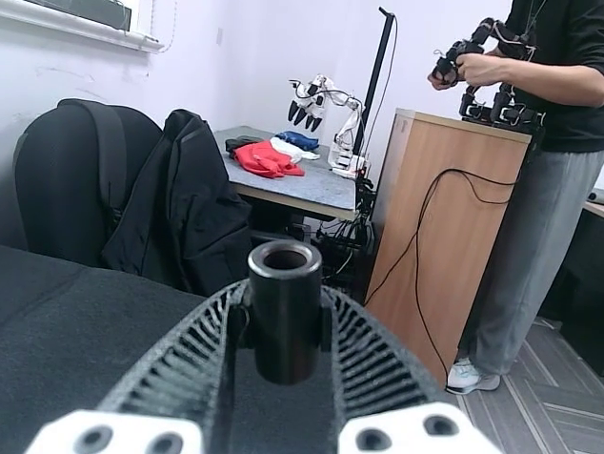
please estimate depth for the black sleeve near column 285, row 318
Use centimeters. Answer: around 11.7 cm
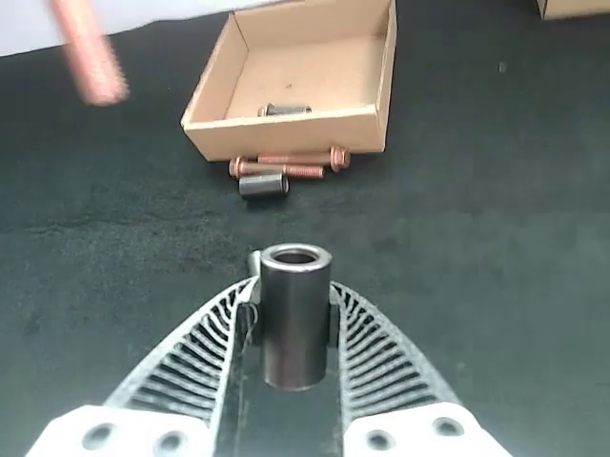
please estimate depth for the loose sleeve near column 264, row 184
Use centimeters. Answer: around 32.9 cm
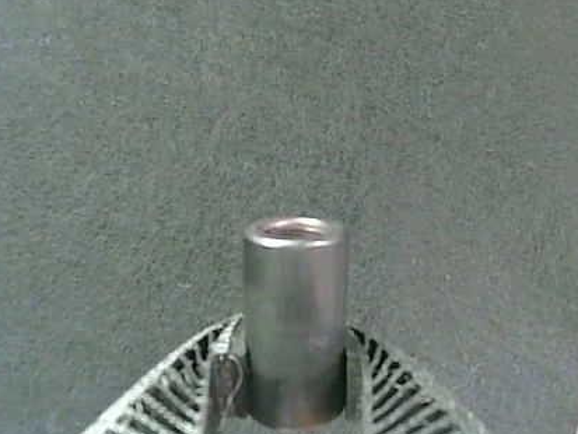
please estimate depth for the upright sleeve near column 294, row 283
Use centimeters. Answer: around 11.5 cm
